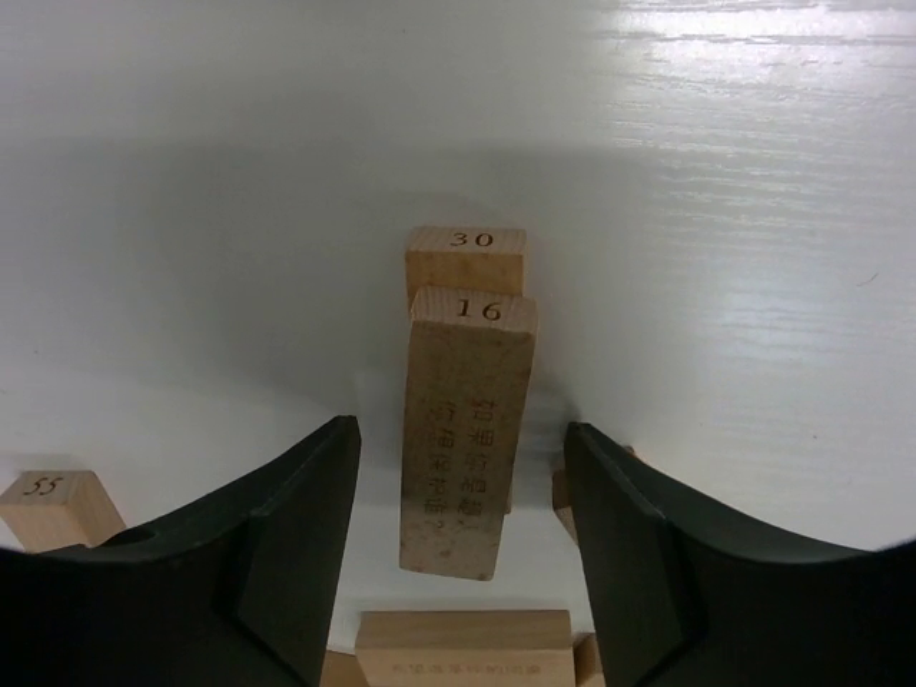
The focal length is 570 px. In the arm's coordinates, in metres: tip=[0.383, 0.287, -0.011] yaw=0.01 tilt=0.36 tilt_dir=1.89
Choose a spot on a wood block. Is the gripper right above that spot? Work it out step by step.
Wood block: at (473, 337)
Going straight down, the gripper lands at: (457, 432)
Error right in the picture ≈ 0.006 m
Error up in the picture ≈ 0.041 m
Picture right, in the arm's axes = (cos(yaw), sin(yaw)) = (cos(0.01), sin(0.01)) = (1.000, 0.010)
Picture up, in the arm's axes = (-sin(yaw), cos(yaw)) = (-0.010, 1.000)
Move = error right * picture right + error up * picture up = 0.006 * (1.000, 0.010) + 0.041 * (-0.010, 1.000) = (0.006, 0.041) m
Target = tip + move = (0.383, 0.287) + (0.006, 0.041) = (0.389, 0.328) m
Distance to move = sqrt(0.006^2 + 0.041^2) = 0.041 m
Lined up (within 0.02 m)? 0.041 >= 0.02, so no
